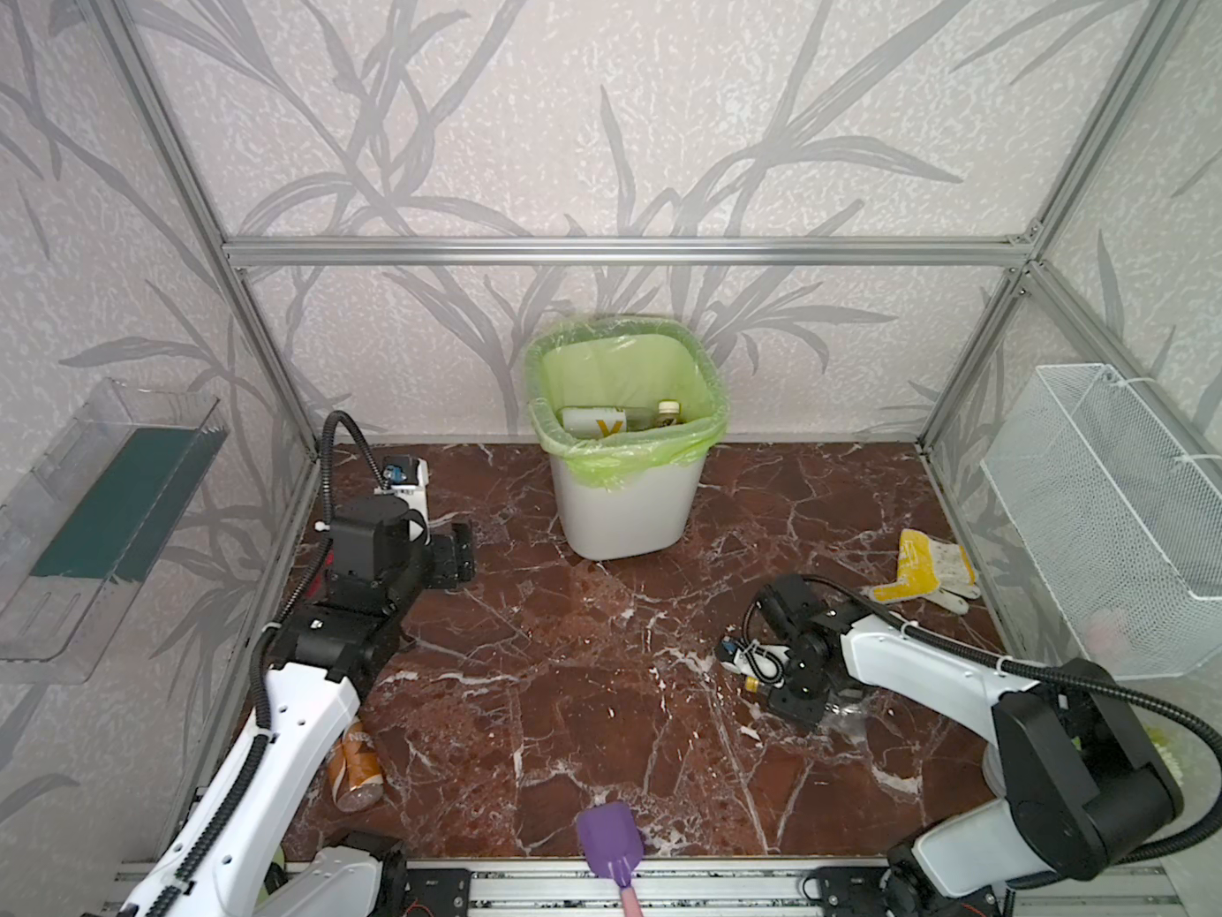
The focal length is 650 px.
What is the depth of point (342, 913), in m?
0.593
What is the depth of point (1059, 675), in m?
0.482
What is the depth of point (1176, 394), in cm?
76.4
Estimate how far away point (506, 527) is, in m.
1.117
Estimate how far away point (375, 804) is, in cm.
81.7
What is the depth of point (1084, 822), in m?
0.436
